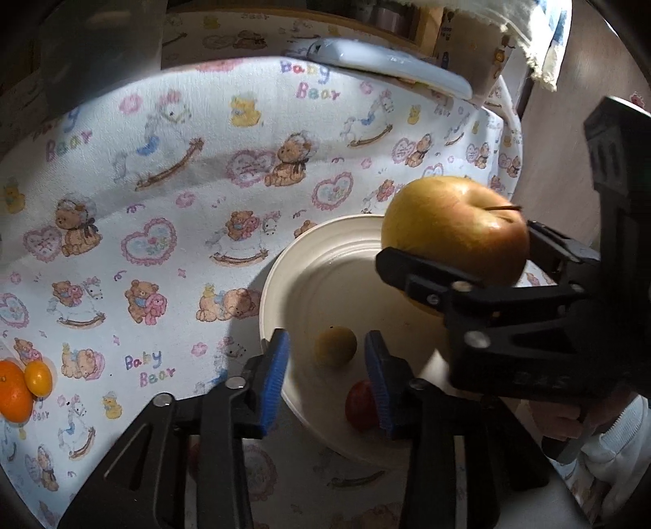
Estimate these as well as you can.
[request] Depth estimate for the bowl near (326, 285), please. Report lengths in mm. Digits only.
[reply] 180
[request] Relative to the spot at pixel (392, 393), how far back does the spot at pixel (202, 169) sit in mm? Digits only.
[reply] 39
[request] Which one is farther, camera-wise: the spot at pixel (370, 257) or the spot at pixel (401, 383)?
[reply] spot at pixel (370, 257)
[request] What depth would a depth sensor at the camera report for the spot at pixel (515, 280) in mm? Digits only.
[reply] 100
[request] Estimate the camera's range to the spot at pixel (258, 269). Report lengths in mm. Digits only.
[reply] 180
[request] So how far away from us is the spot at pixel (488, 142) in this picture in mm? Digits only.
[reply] 242
